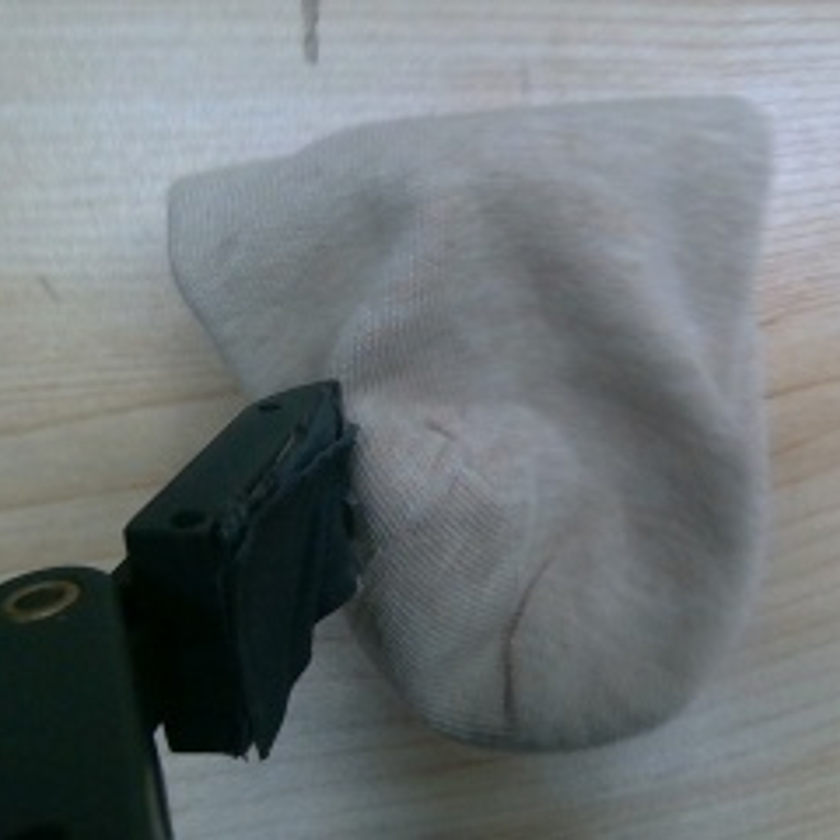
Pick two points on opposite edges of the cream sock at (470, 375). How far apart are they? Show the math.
Actual size ≈ 7.7 cm
Endpoints: (470, 113), (470, 740)
Size in the image = 740 - 113 = 627 px
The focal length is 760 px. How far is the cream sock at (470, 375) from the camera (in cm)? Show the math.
Distance from the camera = focal length × actual size / size in the image = 760 × 7.7 / 627 = 9.3 cm
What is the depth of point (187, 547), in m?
0.064
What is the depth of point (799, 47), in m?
0.136
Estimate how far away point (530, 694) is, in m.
0.095
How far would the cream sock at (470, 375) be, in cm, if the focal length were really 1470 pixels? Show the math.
Distance from the camera = focal length × actual size / size in the image = 1470 × 7.7 / 627 = 18.1 cm
